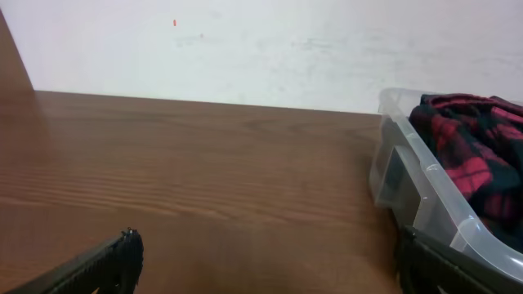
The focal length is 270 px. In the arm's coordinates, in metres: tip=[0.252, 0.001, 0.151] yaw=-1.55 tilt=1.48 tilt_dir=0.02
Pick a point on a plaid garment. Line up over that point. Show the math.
Plaid garment: pixel (467, 125)
Going straight down, the gripper lands: below the image
Error right in the image ≈ 0.198 m
Error up in the image ≈ 0.165 m
Image right, in the arm's axes = (cos(yaw), sin(yaw)) = (cos(-1.55), sin(-1.55)) = (0.021, -1.000)
Image up, in the arm's axes = (-sin(yaw), cos(yaw)) = (1.000, 0.021)
Move = error right × image right + error up × image up = 0.198 × (0.021, -1.000) + 0.165 × (1.000, 0.021) = (0.169, -0.195) m
Target = tip + move = (0.252, 0.001) + (0.169, -0.195) = (0.421, -0.194) m
Distance to move = √(0.169² + (-0.195)²) = 0.258 m
Lined up to begin with (within 0.02 m)? 0.258 ≥ 0.02, so no
